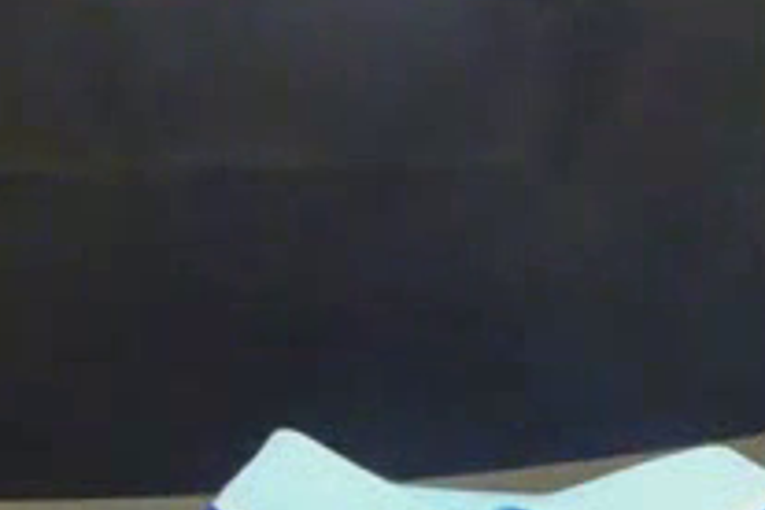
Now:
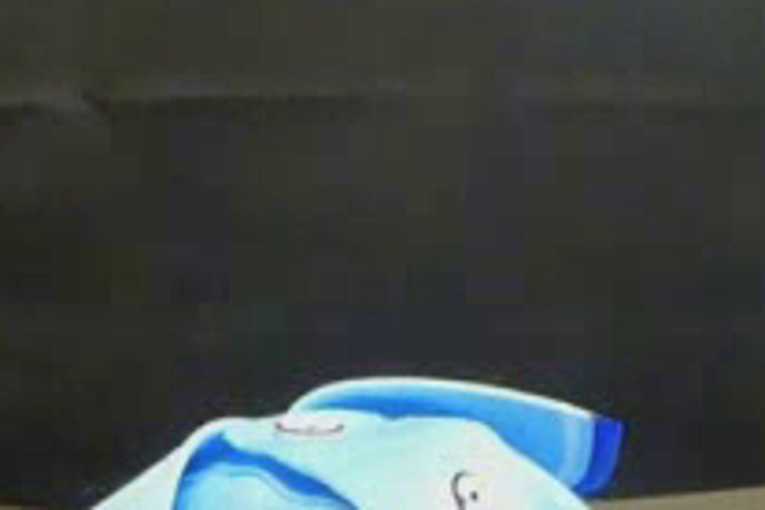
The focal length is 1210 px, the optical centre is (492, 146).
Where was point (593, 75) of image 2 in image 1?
[228, 142]
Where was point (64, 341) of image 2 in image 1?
out of view
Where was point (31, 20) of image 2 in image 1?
out of view
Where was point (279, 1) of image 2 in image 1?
out of view
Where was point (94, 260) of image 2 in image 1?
out of view
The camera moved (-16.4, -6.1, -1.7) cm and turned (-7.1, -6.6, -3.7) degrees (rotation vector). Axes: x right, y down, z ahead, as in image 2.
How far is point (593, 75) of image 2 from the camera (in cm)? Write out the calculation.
Match in image 1: (228, 142)
Lens distortion: too large to triangulate
Depth ~ 90.1 cm
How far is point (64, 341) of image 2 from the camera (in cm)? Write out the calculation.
Match in image 1: out of view, so can't triangulate
Depth ~ 87.6 cm
